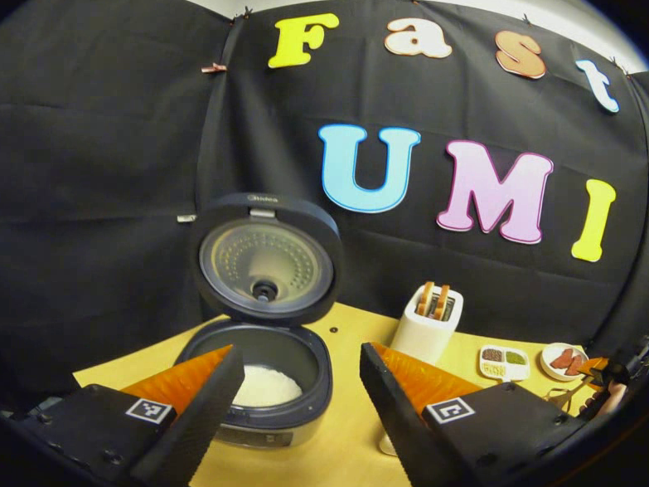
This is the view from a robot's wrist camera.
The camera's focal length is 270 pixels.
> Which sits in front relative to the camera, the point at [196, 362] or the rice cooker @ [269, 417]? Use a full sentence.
Of the rice cooker @ [269, 417] and the point at [196, 362], the one nearer the lens is the point at [196, 362].
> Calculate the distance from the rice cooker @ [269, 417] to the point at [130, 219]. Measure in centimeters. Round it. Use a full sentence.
Taking depth into account, the rice cooker @ [269, 417] and the point at [130, 219] are 83 cm apart.
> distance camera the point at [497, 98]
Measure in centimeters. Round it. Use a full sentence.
Measured from the camera, the point at [497, 98] is 58 cm away.
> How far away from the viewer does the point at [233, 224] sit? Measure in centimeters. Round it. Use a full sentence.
From the lens, the point at [233, 224] is about 32 cm away.
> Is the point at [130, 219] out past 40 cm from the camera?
Yes
